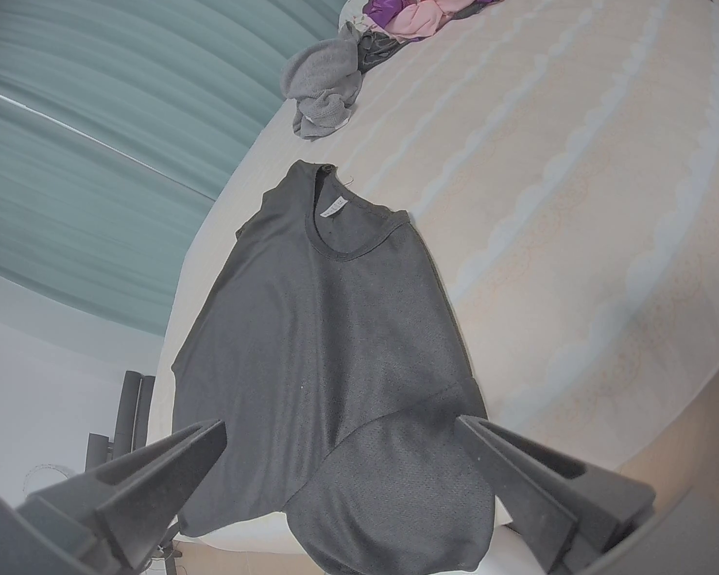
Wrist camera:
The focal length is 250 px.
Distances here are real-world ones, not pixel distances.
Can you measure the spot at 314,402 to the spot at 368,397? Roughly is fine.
Roughly 5 cm.
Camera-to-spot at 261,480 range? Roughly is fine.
Roughly 19 cm.
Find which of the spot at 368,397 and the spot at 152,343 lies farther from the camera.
The spot at 152,343.
